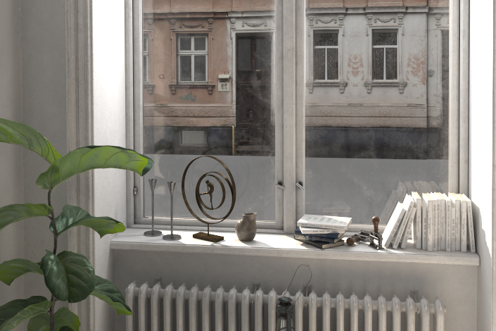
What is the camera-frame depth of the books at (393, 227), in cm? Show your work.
Edge pixels: (402, 205), (382, 246)
Physical size parallel to the image plane: about 22.3 cm
Size in the image = sqrt((402 - 382)^2 + (246 - 205)^2) = 46 px
Focal length: about 620 px
Depth = focal length * physical size / size in the image = 620 * 22.3 / 46 = 300.6 cm
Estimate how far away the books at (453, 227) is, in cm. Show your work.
Edge pixels: (453, 200), (453, 251)
Physical size parallel to the image plane: about 24.8 cm
Size in the image = 251 - 200 = 51 px
Depth = focal length * physical size / size in the image = 620 * 24.8 / 51 = 301.5 cm
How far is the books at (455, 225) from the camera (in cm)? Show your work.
Edge pixels: (454, 193), (456, 250)
Physical size parallel to the image plane: about 28.2 cm
Size in the image = sqrt((456 - 454)^2 + (250 - 193)^2) = 57 px
Depth = focal length * physical size / size in the image = 620 * 28.2 / 57 = 306.7 cm
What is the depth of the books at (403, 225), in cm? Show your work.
Edge pixels: (410, 195), (395, 248)
Physical size parallel to the image plane: about 27.2 cm
Size in the image = sqrt((410 - 395)^2 + (248 - 195)^2) = 55 px
Depth = focal length * physical size / size in the image = 620 * 27.2 / 55 = 306.6 cm
